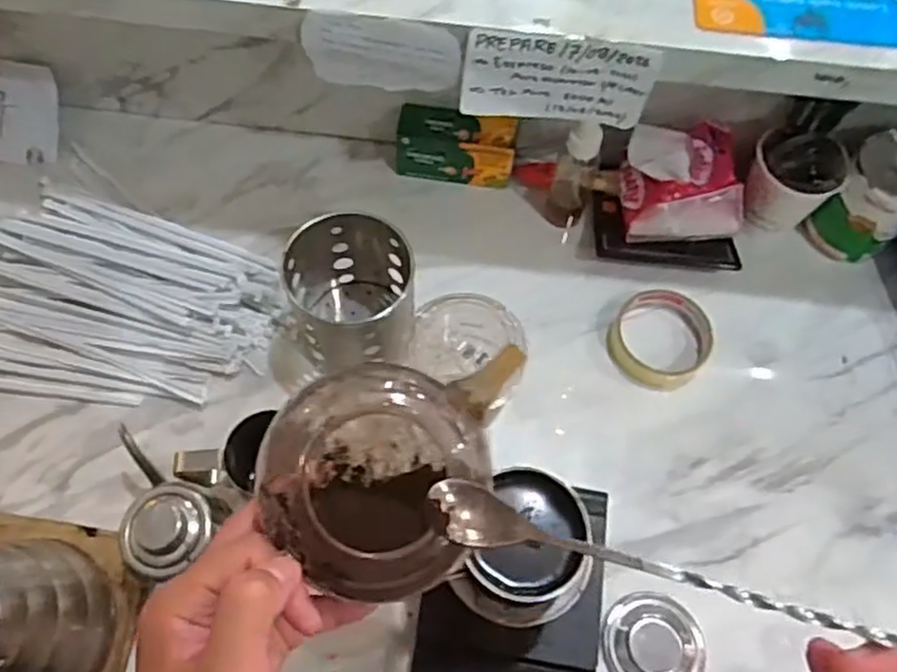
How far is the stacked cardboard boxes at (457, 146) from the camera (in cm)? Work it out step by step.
Endpoints: (396, 138), (515, 155)
Real size ≈ 11.7 cm
Size in the image = sqrt((515 - 396)^2 + (155 - 138)^2) = 120 px
Focal length ≈ 720 px
Distance from the camera = focal length * real size / size in the image = 720 * 11.7 / 120 = 70.2 cm
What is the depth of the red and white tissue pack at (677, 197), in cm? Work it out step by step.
Endpoints: (619, 185), (743, 185)
Real size ≈ 11.2 cm
Size in the image = 743 - 619 = 124 px
Distance from the camera = focal length * real size / size in the image = 720 * 11.2 / 124 = 65.0 cm
